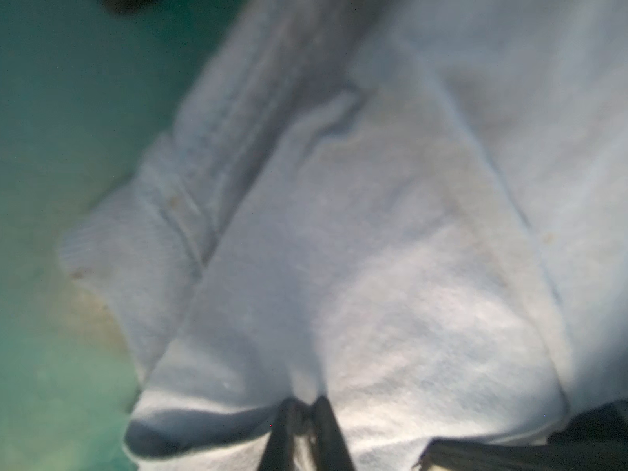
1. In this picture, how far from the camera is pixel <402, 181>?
From the lens, pixel <402, 181> is about 0.067 m away.
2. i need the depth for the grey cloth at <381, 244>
The distance from the camera to the grey cloth at <381, 244> is 0.073 m.
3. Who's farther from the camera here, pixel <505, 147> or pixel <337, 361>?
Of pixel <505, 147> and pixel <337, 361>, the camera is farther from pixel <337, 361>.
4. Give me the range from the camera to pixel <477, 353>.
From the lens, pixel <477, 353> is about 0.093 m away.
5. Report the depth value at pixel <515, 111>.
The depth of pixel <515, 111> is 0.062 m.
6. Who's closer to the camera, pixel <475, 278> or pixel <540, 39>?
Between pixel <475, 278> and pixel <540, 39>, the one that comes first in depth is pixel <540, 39>.
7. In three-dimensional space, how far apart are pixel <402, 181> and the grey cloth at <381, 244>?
As the crow flies, pixel <402, 181> to the grey cloth at <381, 244> is 0.016 m.
